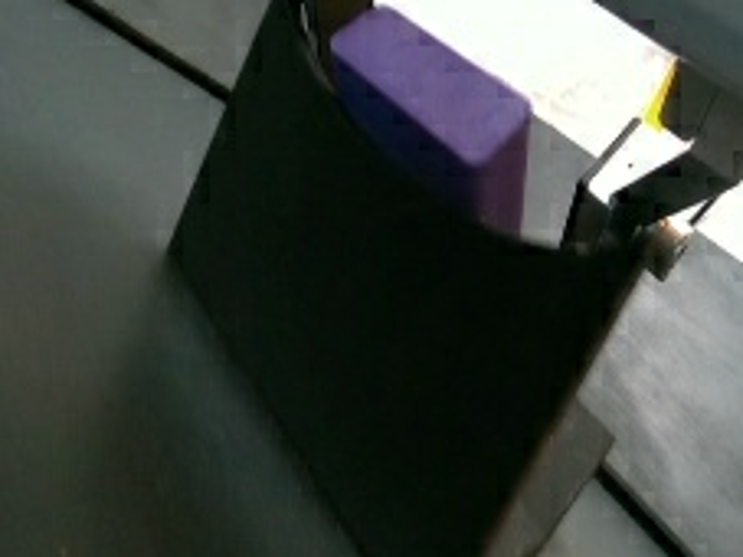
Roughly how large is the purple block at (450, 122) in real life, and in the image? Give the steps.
Physical size ≈ 5.5 cm
Edge pixels: (335, 40), (524, 175)
Apparent size = √((524 − 335)² + (175 − 40)²) = 232 px
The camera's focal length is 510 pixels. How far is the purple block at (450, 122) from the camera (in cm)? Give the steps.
Distance from the camera = focal length × physical size / apparent size = 510 × 5.5 / 232 = 12.1 cm
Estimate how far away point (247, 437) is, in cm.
11.7
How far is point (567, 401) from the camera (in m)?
0.097
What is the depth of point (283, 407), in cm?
12.9
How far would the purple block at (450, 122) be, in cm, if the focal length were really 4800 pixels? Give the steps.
Distance from the camera = focal length × physical size / apparent size = 4800 × 5.5 / 232 = 113.8 cm
